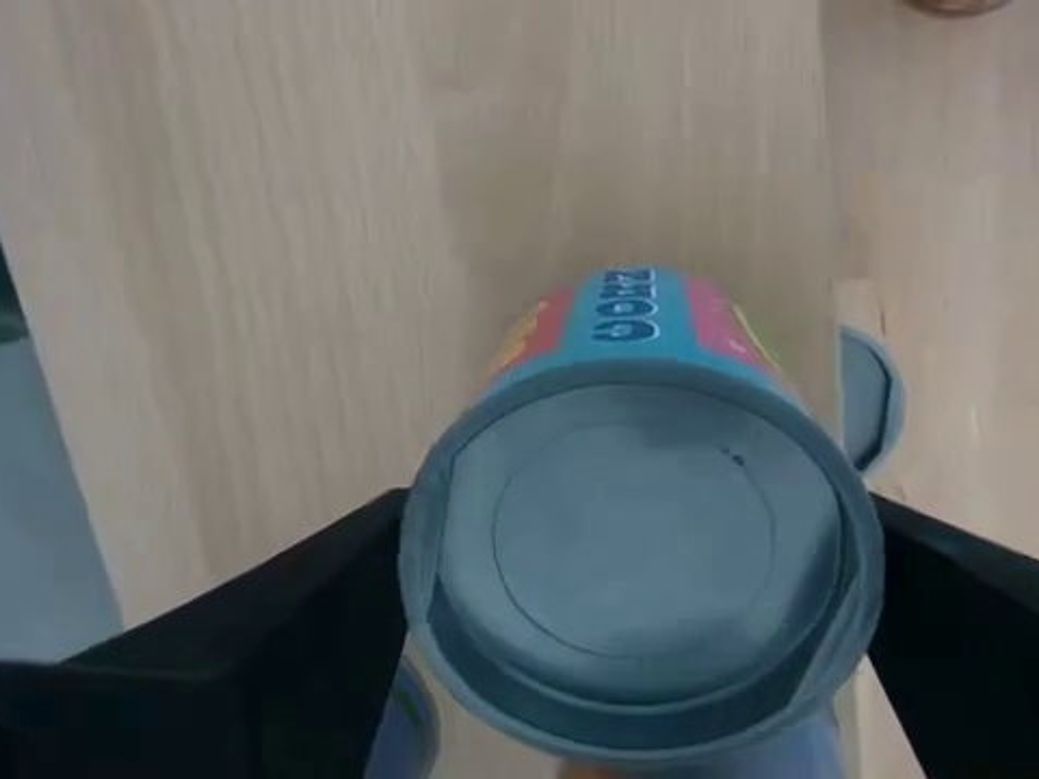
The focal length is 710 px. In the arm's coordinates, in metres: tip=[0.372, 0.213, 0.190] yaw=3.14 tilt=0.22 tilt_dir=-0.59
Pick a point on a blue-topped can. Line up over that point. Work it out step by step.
Blue-topped can: pixel (635, 539)
Spot straight below the gripper: (631, 514)
Gap right in the picture ≈ 0.002 m
Gap up in the picture ≈ 0.003 m
Picture right, in the arm's axes = (cos(yaw), sin(yaw)) = (cos(3.14), sin(3.14)) = (-1.000, 0.002)
Picture up, in the arm's axes = (-sin(yaw), cos(yaw)) = (-0.002, -1.000)
Move = gap right × picture right + gap up × picture up = 0.002 × (-1.000, 0.002) + 0.003 × (-0.002, -1.000) = (-0.002, -0.003) m
New position = tip + move = (0.372, 0.213) + (-0.002, -0.003) = (0.370, 0.210) m
Length of the move = √((-0.002)² + (-0.003)²) = 0.004 m
Already lined up (within 0.02 m)? 0.004 < 0.02, so yes
